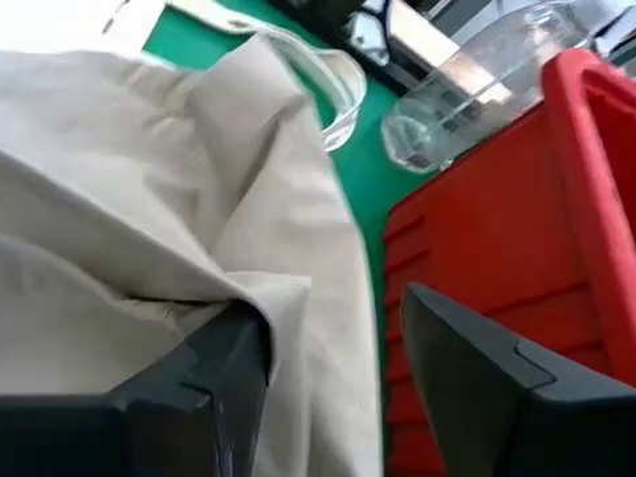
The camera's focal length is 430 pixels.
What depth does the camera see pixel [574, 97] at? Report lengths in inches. 10.4 inches
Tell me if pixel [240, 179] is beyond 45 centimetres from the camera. no
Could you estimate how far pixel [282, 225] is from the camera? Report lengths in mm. 178 millimetres
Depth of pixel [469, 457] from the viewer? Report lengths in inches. 3.0 inches
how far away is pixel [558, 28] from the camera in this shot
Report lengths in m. 0.362 metres
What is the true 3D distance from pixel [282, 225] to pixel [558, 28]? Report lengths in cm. 32.6 centimetres
